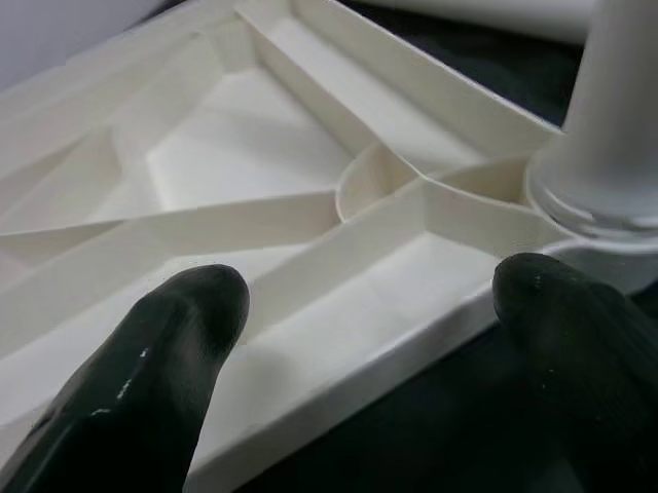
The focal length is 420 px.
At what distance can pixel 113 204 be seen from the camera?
9.07 inches

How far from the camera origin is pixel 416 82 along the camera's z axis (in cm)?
21.1

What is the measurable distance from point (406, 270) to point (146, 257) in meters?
0.117

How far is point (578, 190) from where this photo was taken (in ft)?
0.367

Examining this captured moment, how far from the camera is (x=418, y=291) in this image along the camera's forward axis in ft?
0.450

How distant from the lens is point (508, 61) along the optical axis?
23.0cm

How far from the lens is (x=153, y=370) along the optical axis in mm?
61

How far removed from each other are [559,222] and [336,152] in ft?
0.412

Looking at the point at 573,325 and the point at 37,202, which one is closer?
the point at 573,325

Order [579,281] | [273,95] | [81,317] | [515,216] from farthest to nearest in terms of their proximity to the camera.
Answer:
1. [273,95]
2. [81,317]
3. [515,216]
4. [579,281]

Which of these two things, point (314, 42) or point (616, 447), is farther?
point (314, 42)

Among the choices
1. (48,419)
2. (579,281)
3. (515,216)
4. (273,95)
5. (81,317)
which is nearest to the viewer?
(48,419)

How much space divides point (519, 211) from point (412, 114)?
0.321 feet

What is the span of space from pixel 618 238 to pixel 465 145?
0.089 m

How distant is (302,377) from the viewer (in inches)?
5.03

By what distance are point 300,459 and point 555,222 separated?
0.100 metres

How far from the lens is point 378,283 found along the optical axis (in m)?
0.150

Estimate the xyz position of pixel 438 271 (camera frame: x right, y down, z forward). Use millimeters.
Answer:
(36, 9, 142)

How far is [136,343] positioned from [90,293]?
147 mm

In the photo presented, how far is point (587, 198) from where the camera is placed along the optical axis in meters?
0.111

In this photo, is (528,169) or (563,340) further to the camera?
(528,169)

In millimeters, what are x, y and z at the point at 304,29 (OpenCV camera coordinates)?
(-19, -153, 294)

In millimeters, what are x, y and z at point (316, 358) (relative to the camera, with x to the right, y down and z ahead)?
(-5, 36, 133)
